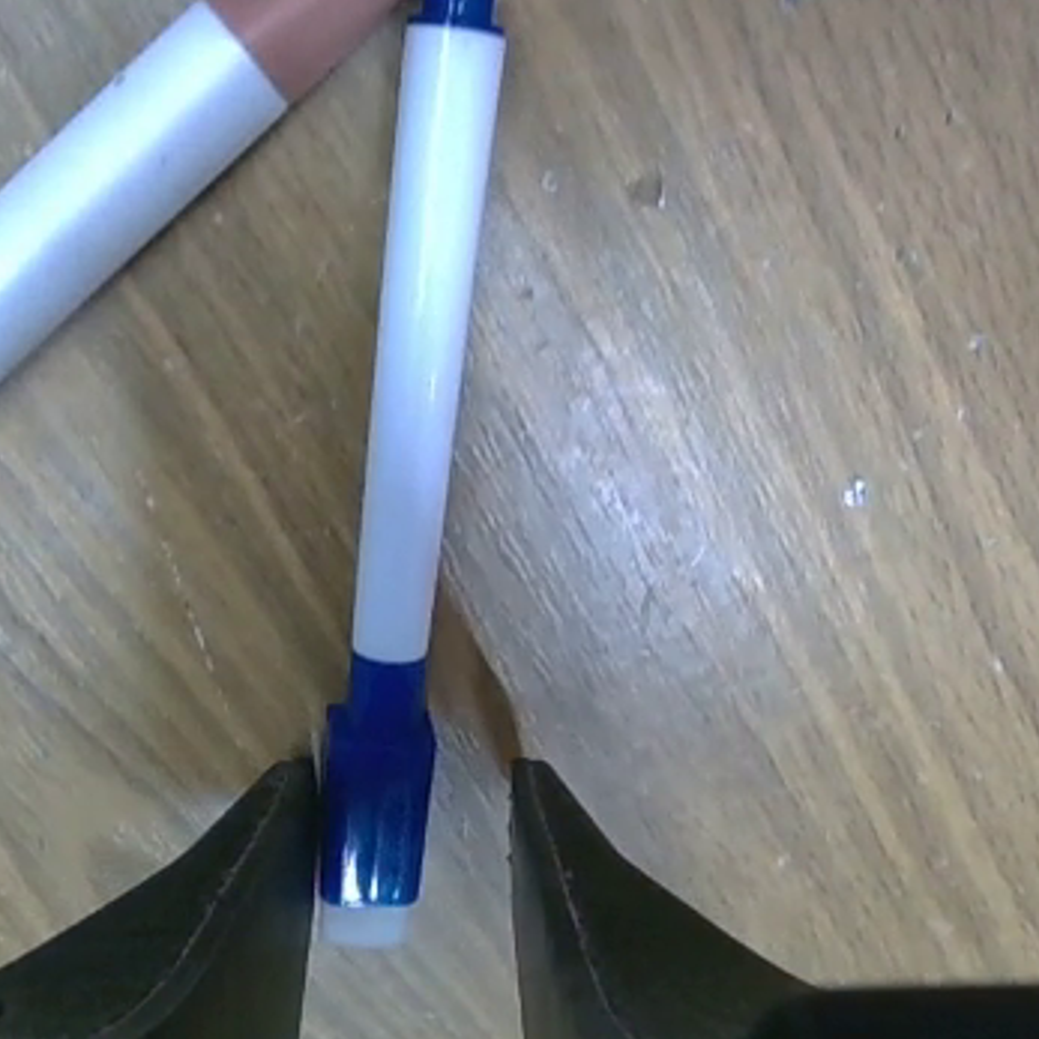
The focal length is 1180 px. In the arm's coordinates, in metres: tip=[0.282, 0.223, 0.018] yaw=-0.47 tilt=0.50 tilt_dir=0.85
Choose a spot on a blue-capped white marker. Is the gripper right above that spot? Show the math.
Blue-capped white marker: at (378, 759)
Where the gripper would land: (409, 787)
Error right in the image ≈ -0.003 m
Error up in the image ≈ 0.008 m
Image right, in the arm's axes = (cos(yaw), sin(yaw)) = (cos(-0.47), sin(-0.47)) = (0.892, -0.453)
Image up, in the arm's axes = (-sin(yaw), cos(yaw)) = (0.453, 0.892)
Move = error right × image right + error up × image up = -0.003 × (0.892, -0.453) + 0.008 × (0.453, 0.892) = (0.001, 0.008) m
New position = tip + move = (0.282, 0.223) + (0.001, 0.008) = (0.283, 0.231) m
Length of the move = √(0.001² + 0.008²) = 0.008 m
Lined up (within 0.02 m)? 0.008 < 0.02, so yes
